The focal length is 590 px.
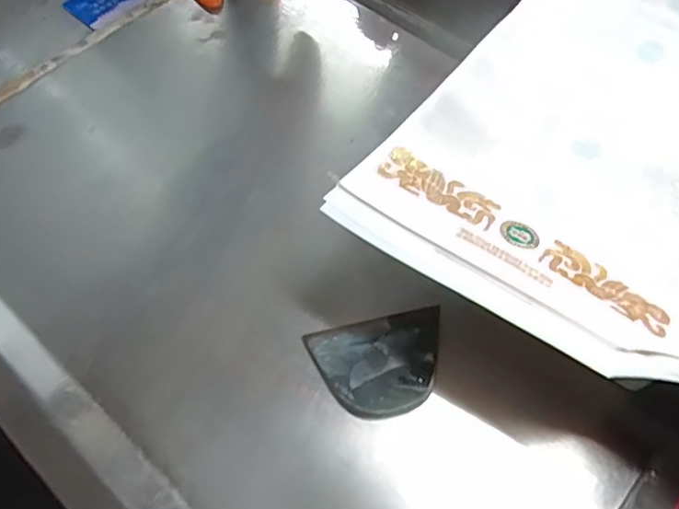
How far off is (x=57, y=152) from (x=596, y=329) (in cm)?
43.2

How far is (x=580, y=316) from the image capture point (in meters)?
0.28

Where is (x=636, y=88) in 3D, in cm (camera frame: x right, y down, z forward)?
(19.7, -11.0, 38.5)

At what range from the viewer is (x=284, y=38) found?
0.57 metres

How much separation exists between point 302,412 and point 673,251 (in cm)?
23.4

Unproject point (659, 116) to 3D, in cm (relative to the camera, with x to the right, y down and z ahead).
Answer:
(20.9, -9.0, 37.9)

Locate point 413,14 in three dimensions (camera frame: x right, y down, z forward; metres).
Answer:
(0.066, -0.214, 0.522)

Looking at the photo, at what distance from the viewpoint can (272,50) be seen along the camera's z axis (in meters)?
0.57

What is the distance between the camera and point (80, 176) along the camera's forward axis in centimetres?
51.7

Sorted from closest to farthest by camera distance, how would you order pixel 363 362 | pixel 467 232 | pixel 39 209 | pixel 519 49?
pixel 467 232 < pixel 363 362 < pixel 519 49 < pixel 39 209

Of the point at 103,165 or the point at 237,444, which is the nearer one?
the point at 237,444

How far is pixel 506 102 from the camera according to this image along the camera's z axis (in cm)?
36.8

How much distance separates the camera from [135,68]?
0.52 m

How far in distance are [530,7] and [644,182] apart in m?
0.14

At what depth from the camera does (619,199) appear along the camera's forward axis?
1.149 ft

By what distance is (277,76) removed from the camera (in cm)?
59.0

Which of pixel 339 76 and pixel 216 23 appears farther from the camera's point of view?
pixel 339 76

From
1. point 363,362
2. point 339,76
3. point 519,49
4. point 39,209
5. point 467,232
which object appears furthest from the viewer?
point 339,76

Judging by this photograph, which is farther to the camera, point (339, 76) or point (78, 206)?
point (339, 76)

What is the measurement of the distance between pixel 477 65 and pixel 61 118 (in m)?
0.34

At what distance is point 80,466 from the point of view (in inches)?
12.98

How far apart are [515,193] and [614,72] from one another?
0.13 meters

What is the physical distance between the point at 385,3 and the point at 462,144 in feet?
0.80
